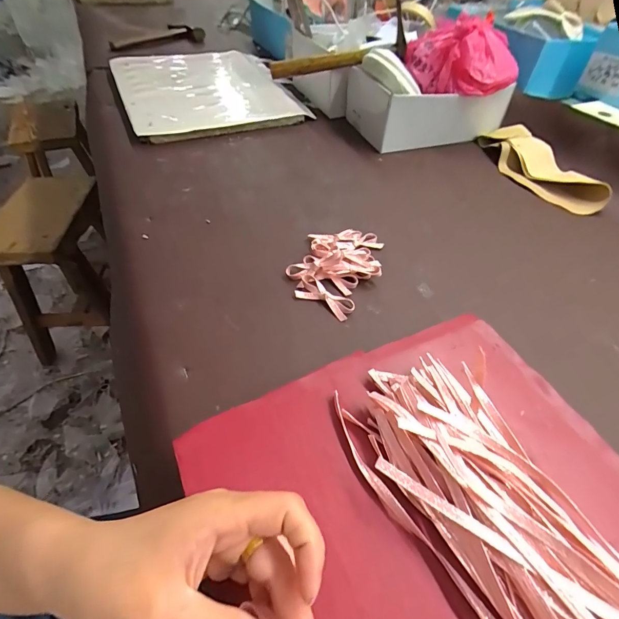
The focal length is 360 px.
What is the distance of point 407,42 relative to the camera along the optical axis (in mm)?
616

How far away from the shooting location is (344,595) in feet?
0.669

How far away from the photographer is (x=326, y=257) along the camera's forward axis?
0.406m

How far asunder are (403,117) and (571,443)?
0.510m

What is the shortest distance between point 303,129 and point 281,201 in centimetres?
26.9

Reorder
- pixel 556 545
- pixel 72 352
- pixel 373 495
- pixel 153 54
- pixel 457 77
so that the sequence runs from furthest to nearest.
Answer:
pixel 72 352 > pixel 153 54 > pixel 457 77 > pixel 373 495 > pixel 556 545

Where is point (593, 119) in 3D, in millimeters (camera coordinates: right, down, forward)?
(443, -295, 556)

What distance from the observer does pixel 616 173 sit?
518 millimetres

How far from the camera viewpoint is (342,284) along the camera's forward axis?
0.403m

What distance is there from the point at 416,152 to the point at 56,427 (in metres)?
1.163

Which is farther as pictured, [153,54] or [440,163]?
[153,54]

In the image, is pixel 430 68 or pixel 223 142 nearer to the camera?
pixel 430 68

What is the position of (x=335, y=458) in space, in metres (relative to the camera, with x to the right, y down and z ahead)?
(0.019, 0.108, 0.256)

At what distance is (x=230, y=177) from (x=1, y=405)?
3.505 feet

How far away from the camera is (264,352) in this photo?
37.3 cm

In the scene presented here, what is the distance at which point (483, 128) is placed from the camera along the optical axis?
0.631 meters

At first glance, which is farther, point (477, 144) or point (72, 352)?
point (72, 352)

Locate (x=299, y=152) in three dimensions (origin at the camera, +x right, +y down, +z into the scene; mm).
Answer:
(-15, -258, 603)

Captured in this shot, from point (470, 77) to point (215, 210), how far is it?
17.06 inches

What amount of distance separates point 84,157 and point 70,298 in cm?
51.3

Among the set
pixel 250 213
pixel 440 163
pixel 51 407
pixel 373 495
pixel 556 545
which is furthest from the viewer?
pixel 51 407

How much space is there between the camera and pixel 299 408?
28.1 centimetres

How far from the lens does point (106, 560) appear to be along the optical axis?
160 millimetres
